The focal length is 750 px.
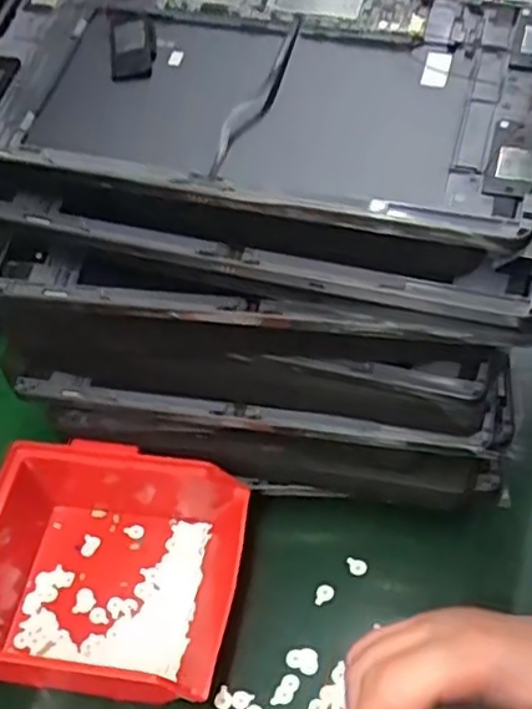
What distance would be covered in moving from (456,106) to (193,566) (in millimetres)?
268

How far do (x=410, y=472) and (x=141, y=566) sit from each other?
163mm

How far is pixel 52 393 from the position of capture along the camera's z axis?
1.323ft

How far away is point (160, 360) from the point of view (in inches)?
15.14

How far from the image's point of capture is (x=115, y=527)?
438mm

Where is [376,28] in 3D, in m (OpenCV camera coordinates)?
(0.049, -0.143, 0.355)

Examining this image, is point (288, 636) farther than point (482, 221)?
Yes

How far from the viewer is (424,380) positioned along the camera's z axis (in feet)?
1.179

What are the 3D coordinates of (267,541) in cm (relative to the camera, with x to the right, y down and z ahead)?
(0.1, 10.8, 41.8)

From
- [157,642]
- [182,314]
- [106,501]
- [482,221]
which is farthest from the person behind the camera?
[106,501]

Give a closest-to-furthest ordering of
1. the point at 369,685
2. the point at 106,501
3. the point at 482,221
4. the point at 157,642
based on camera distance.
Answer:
1. the point at 369,685
2. the point at 482,221
3. the point at 157,642
4. the point at 106,501

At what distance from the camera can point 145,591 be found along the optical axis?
16.09 inches

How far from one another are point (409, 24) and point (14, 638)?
1.196 ft

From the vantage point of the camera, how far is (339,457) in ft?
1.293

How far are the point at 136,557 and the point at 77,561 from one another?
0.035m

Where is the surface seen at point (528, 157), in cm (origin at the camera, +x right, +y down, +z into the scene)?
(10.2, -7.5, 30.4)

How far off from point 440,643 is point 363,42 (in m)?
0.259

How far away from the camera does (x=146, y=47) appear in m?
0.351

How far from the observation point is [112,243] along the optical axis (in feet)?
1.093

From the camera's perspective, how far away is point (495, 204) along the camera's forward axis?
0.292 metres

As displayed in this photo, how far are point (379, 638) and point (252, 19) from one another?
27.9 cm

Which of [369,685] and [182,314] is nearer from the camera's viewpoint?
[369,685]

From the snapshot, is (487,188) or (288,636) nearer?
(487,188)
